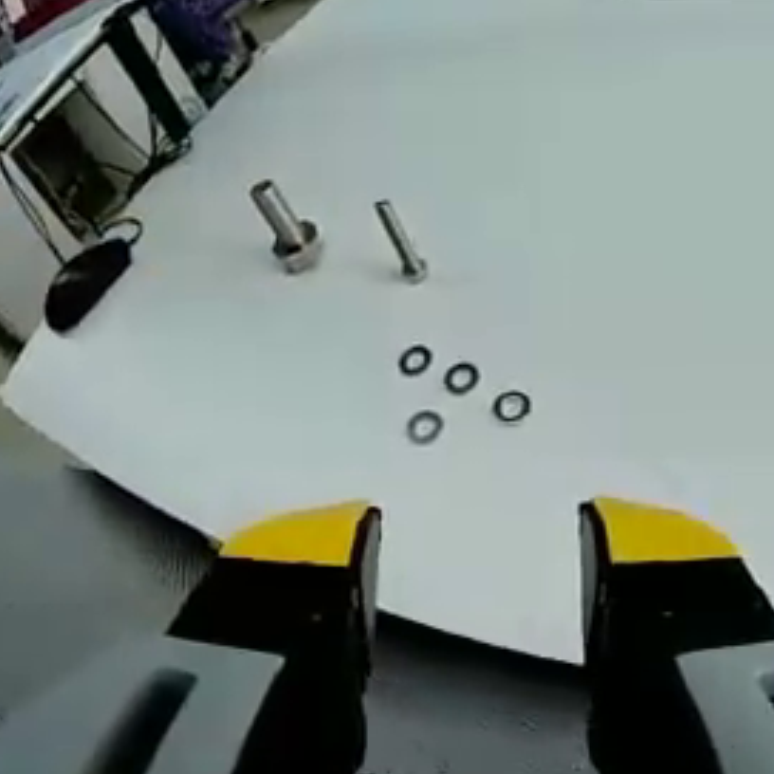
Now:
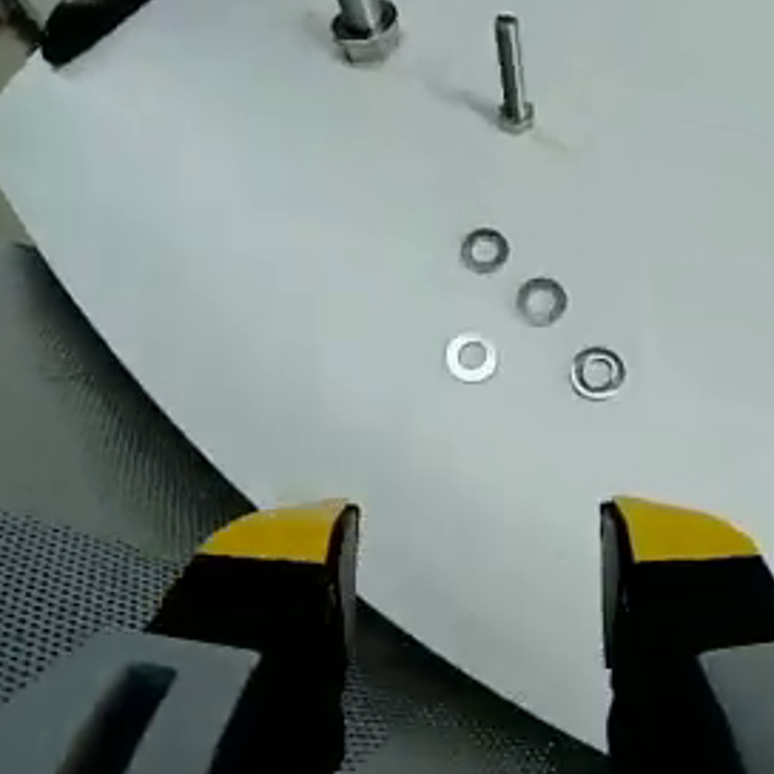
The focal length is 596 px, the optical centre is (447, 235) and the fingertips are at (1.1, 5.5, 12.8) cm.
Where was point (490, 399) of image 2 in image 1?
[442, 452]
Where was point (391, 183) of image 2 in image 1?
[340, 341]
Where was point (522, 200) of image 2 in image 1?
[433, 322]
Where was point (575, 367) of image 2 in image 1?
[495, 410]
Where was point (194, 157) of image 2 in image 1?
[194, 366]
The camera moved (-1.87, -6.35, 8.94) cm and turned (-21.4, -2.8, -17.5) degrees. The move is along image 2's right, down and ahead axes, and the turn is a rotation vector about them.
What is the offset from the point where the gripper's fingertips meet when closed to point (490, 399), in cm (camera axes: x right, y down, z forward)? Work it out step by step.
Same point in image 1: (442, 452)
Lens distortion: small
Without the rotation = (442, 452) rotated by (21.4, 2.8, 17.5) degrees = (442, 217)
Shift in y = 217 - 399 = -182 px
Pixels from centre = 217 - 235 = -18 px
Depth = (focal length * move down - pixels from centre * move ahead) / shift = (596 * (-6.35) - (-18) * 8.94) / (-182) = (-3784.6 - (-160.92)) / (-182) = -3623.68 / (-182) = 19.9 cm
Right of the camera: about 1.5 cm
Down from the camera: about 5.7 cm
Offset = (right, down, depth) - fingertips = (1.5, 5.7, 19.9) - (1.1, 5.5, 12.8) = (0.4, 0.2, 7.1) cm
Would closing now pinch that exact spot? no
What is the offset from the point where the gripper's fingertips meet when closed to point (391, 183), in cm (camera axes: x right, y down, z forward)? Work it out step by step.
Same point in image 1: (340, 341)
Lens distortion: small
Without the rotation = (340, 341) rotated by (21.4, 2.8, 17.5) degrees = (376, 86)
Shift in y = 86 - 183 = -97 px
Pixels from centre = 86 - 235 = -149 px
Depth = (focal length * move down - pixels from centre * move ahead) / shift = (596 * (-6.35) - (-149) * 8.94) / (-97) = (-3784.6 - (-1332.06)) / (-97) = -2452.54 / (-97) = 25.3 cm
Right of the camera = (x - centre x) * depth / focal length = (391 - 447) * 25.3 / 596 = -2.4 cm
Down from the camera = (y - centre y) * depth / focal length = (183 - 235) * 25.3 / 596 = -2.2 cm
Offset = (right, down, depth) - fingertips = (-2.4, -2.2, 25.3) - (1.1, 5.5, 12.8) = (-3.5, -7.7, 12.5) cm
Would closing now pinch that exact spot? no
